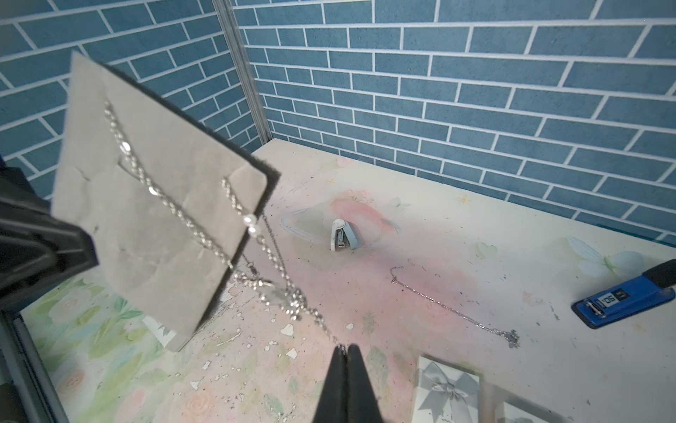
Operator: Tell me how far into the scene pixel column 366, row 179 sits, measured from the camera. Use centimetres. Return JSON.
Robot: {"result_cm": 64.1}
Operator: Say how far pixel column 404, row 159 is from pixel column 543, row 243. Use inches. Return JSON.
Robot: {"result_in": 13.7}
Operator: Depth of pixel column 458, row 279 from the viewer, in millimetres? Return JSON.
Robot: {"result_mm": 423}
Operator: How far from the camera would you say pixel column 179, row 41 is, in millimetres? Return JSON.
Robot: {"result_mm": 593}
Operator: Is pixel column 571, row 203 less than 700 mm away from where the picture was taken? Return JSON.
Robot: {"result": true}
